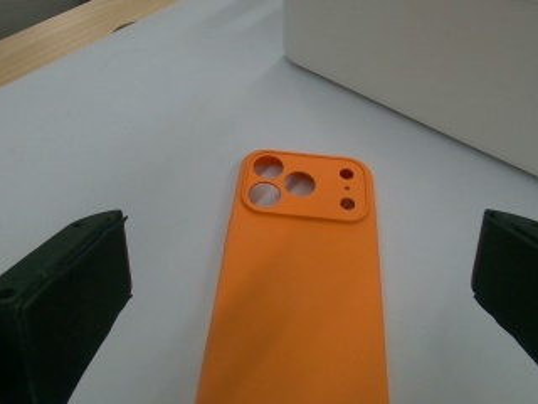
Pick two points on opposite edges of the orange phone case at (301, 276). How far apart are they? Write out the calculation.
Actual size ≈ 7.3 cm
Edges: (221, 276), (379, 276)
Apparent size = 379 − 221 = 158 px
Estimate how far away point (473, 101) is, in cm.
20.7
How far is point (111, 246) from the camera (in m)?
0.080
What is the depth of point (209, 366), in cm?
14.7
